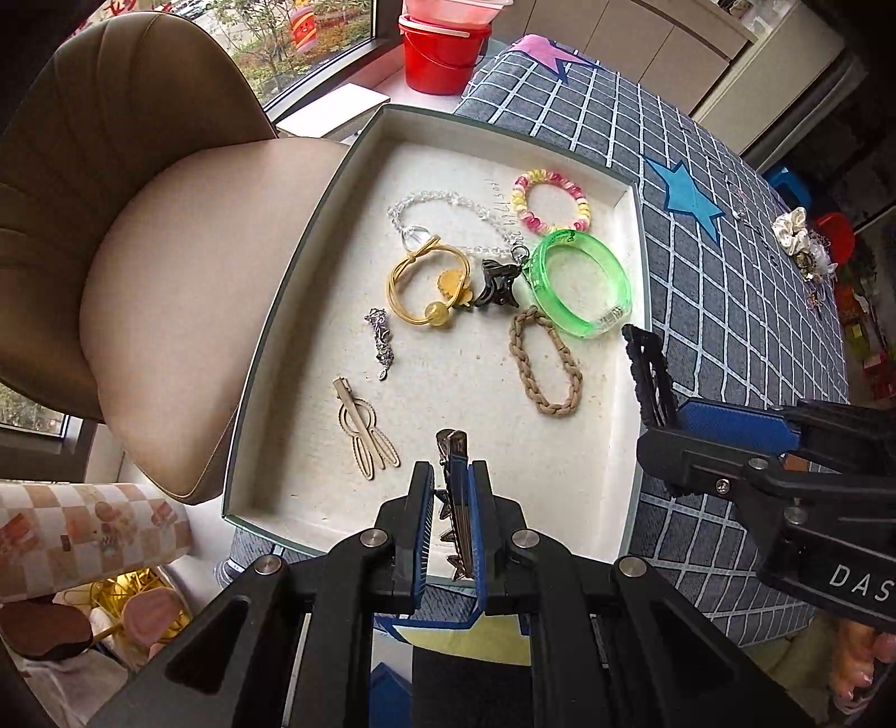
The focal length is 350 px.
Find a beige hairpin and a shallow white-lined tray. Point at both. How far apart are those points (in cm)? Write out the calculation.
Beige hairpin: at (371, 446), depth ≈ 17.8 cm
Shallow white-lined tray: at (297, 489), depth ≈ 17.0 cm
Offset across the image ≈ 4.9 cm
Depth offset = 17.8 - 17.0 = 0.8 cm
Total distance = sqrt(offset across the image^2 + depth offset^2) = sqrt(4.9^2 + 0.8^2) = 5.0 cm
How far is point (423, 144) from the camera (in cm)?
22.8
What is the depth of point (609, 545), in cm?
17.0
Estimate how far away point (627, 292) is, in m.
0.21
